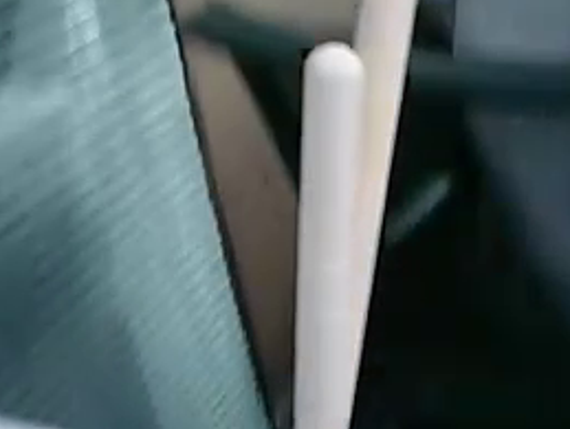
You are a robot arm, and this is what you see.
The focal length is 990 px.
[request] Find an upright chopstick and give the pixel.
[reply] (331, 315)
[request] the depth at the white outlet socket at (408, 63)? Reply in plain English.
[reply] This image doesn't seem to have a white outlet socket in it.
